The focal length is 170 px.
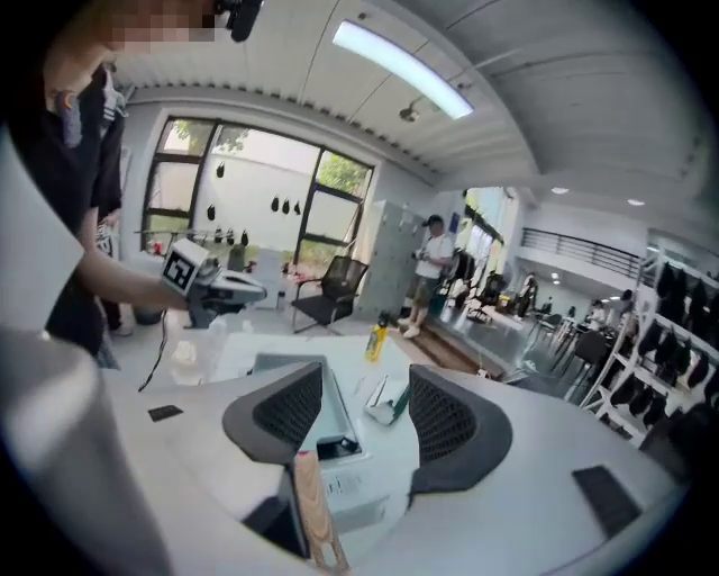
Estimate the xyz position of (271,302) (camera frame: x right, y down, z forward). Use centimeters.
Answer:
(-122.7, 24.4, 218.7)

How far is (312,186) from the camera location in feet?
8.152

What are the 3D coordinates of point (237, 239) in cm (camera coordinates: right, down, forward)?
(-191.4, -70.1, 228.5)

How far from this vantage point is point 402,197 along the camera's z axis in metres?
2.814

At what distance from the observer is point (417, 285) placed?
7.530 feet

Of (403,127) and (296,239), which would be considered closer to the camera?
(403,127)

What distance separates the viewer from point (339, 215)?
2.863 meters

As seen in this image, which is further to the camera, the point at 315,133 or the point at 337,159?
the point at 337,159

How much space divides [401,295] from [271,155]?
120.81 inches

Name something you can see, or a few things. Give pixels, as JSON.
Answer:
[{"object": "handle", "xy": [312, 516]}, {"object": "pan", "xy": [334, 415]}]

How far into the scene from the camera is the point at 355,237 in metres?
2.982

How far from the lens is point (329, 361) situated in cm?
54.3

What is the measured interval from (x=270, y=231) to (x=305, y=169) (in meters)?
1.129

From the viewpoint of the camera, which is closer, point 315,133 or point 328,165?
point 315,133

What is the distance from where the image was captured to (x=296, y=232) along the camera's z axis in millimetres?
2625

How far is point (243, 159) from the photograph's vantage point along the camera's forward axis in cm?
193.7

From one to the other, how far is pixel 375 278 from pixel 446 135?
223.7 cm

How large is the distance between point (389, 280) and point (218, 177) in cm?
309.1
